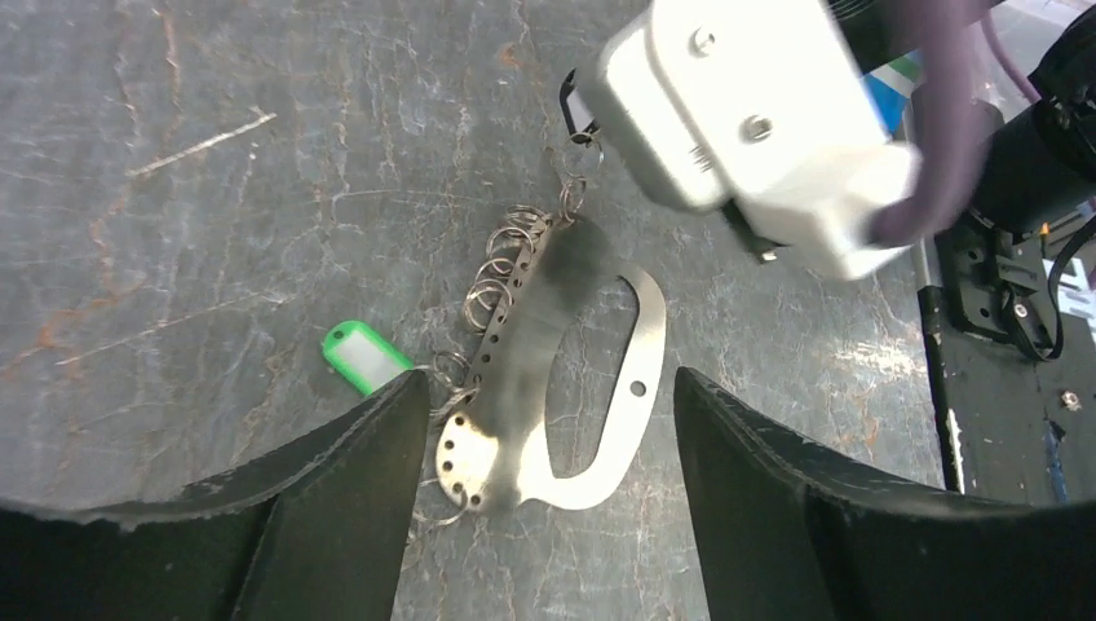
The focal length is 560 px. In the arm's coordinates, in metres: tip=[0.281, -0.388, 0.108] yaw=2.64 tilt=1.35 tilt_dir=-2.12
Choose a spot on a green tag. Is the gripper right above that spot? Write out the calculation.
Green tag: pixel (359, 352)
Spot straight below the gripper: (509, 457)
Offset right in the picture ≈ -0.064 m
Offset up in the picture ≈ 0.037 m
Picture right, in the arm's axes = (cos(yaw), sin(yaw)) = (cos(2.64), sin(2.64)) = (-0.877, 0.481)
Picture up, in the arm's axes = (-sin(yaw), cos(yaw)) = (-0.481, -0.877)
Move = offset right × picture right + offset up × picture up = -0.064 × (-0.877, 0.481) + 0.037 × (-0.481, -0.877) = (0.038, -0.063) m
Goal = tip + move = (0.281, -0.388) + (0.038, -0.063) = (0.319, -0.451) m
Distance to move = √(0.038² + (-0.063)²) = 0.074 m
Lined up (within 0.02 m)? 0.074 ≥ 0.02, so no
